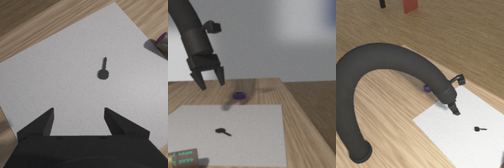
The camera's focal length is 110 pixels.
Q: How far apart are the key @ [103, 70] and the point at [56, 44] in real space, point to point? Measure in centimetres. No need to be exact. Say it as you would aloud.
A: thirteen centimetres
Q: Let me know the depth of the point at [29, 74]. Measure in centimetres. No need to be exact. Say it as you would aloud.
A: twenty-three centimetres
Q: Need depth of the key @ [103, 70] from the camera. Measure in centimetres. No need to be exact. Say it as you would aloud.
A: twenty-five centimetres
Q: Is the point at [110, 32] or is the point at [103, 132] the farther one from the camera?
A: the point at [110, 32]
Q: How far from the camera would you say the point at [56, 44] is? Measure in centimetres. No need to be exact. Say it as you would aloud.
A: twenty-six centimetres
Q: Give me the depth of the point at [71, 58]. Measure in centimetres. No need to be exact. Say it as you would aloud.
A: twenty-five centimetres
